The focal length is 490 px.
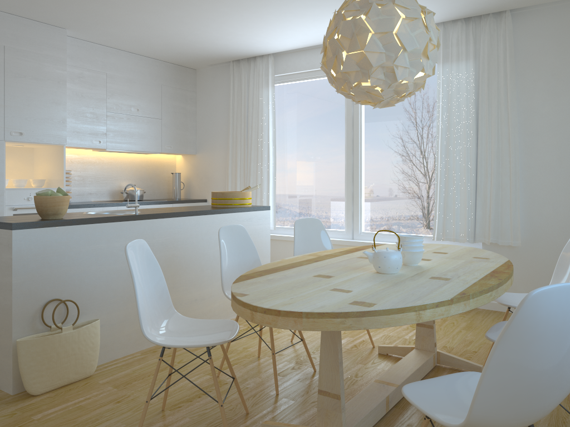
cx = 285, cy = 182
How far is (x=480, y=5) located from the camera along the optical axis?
14.0 feet

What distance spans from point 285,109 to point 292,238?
5.07ft

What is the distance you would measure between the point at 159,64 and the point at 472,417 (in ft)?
18.5

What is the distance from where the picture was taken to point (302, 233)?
3741 millimetres

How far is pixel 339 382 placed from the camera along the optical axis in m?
2.10

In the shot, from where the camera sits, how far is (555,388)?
4.69ft

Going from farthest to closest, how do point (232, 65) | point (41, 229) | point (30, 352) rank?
point (232, 65) → point (41, 229) → point (30, 352)

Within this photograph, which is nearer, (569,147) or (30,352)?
(30,352)

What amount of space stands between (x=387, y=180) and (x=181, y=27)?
2615 millimetres

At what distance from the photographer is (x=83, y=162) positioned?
5.71 m

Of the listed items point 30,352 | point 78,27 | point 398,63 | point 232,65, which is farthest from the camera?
point 232,65

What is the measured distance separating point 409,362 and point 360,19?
199 cm

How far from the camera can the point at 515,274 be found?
442 cm

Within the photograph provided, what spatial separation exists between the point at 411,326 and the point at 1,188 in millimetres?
3744

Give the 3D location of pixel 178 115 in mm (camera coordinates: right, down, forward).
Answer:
(-1380, -874, 6412)

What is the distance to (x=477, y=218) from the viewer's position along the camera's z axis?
4514 millimetres

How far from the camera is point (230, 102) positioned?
6.22 m

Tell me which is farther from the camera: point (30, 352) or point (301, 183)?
point (301, 183)

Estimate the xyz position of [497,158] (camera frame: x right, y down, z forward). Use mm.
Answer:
(1908, -213, 4426)

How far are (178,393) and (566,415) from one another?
202cm

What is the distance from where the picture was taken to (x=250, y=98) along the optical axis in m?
6.04

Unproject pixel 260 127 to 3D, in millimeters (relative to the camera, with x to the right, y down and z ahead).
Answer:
(-292, -662, 5940)

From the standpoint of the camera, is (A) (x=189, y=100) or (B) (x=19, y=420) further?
(A) (x=189, y=100)
